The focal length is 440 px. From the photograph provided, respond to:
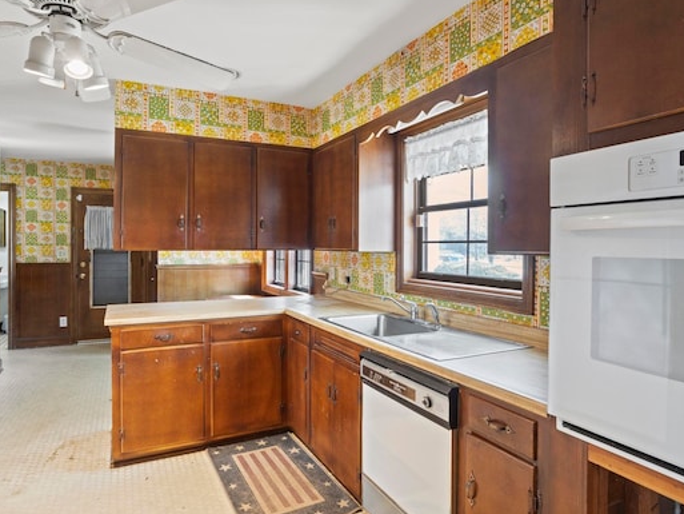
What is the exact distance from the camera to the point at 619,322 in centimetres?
105

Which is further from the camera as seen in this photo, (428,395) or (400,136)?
(400,136)

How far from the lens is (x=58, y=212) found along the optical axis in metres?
5.47

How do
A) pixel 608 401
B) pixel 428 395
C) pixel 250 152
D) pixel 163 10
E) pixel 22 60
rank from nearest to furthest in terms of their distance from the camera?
pixel 608 401 < pixel 428 395 < pixel 163 10 < pixel 22 60 < pixel 250 152

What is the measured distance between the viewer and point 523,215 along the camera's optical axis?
1.70 meters

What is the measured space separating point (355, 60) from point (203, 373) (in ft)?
7.13

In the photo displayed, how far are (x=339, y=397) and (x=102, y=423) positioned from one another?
2.00 m

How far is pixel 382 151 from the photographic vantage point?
2924 mm

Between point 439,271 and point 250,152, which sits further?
point 250,152

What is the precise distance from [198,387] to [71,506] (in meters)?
0.86

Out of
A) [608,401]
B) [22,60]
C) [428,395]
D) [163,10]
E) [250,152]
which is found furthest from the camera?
[250,152]

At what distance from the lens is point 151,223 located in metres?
3.02

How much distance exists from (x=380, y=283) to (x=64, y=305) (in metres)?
4.59

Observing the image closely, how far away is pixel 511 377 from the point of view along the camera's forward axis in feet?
4.95

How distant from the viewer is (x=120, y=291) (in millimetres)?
5838

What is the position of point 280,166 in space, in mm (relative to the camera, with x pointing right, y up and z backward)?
(-491, 720, -3465)

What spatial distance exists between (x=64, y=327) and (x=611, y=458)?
6.11m

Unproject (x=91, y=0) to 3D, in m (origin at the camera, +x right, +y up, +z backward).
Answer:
(-0.84, 0.85, -1.40)

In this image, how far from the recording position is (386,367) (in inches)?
76.1

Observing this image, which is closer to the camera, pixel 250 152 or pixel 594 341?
pixel 594 341

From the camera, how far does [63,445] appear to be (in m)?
2.83

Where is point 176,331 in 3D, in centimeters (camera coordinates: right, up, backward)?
(-103, -46, -269)

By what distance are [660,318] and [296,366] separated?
220 centimetres
